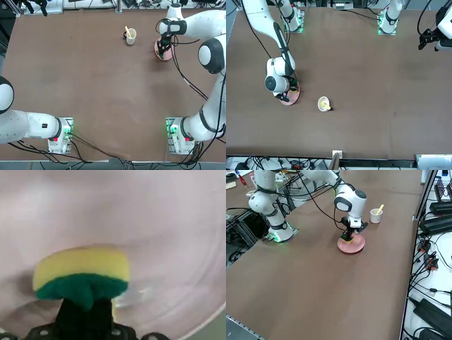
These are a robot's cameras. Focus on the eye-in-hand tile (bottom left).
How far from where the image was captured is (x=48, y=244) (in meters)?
0.152

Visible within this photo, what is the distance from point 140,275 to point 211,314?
61 mm

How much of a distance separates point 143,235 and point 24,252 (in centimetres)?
8.6

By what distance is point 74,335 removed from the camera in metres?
0.109

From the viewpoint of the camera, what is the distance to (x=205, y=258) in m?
0.169

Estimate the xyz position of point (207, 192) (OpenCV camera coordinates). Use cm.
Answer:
(6.4, -4.2, 14.6)

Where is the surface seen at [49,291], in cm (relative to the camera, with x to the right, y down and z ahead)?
(-4.4, 2.5, 14.9)

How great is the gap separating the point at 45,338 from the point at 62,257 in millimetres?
66

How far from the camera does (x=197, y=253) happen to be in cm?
16.8

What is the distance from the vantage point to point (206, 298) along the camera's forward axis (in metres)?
0.178

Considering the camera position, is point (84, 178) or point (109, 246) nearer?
point (84, 178)

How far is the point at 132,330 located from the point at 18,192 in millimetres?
107

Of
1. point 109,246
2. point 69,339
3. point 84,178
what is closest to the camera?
point 69,339

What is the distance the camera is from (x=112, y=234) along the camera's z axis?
0.508 feet

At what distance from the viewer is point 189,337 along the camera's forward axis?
0.730 ft

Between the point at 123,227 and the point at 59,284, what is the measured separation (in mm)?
59

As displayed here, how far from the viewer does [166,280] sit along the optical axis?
0.177 metres

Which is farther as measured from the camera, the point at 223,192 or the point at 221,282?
the point at 221,282

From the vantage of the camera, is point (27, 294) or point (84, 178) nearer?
point (84, 178)

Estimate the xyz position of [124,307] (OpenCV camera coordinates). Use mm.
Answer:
(9, 43, 184)

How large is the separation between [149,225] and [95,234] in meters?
0.038

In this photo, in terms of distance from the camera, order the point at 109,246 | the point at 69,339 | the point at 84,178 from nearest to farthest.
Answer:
1. the point at 69,339
2. the point at 84,178
3. the point at 109,246

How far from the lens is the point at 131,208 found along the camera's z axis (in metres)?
0.149
